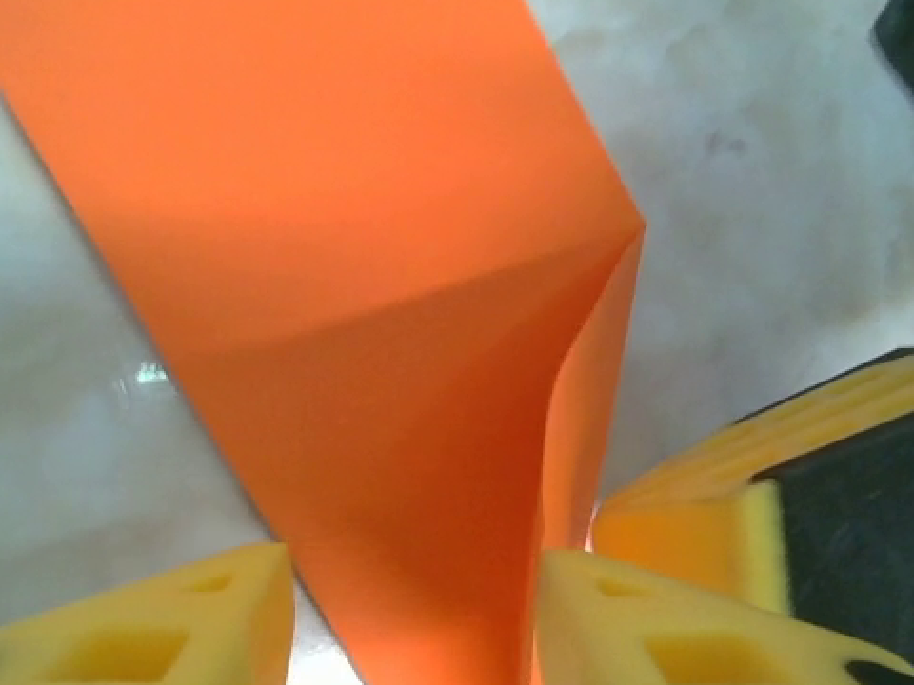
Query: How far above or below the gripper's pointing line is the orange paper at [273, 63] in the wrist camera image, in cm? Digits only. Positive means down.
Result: -5.2
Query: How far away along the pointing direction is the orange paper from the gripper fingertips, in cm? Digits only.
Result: 7.5
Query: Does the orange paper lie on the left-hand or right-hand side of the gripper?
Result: left
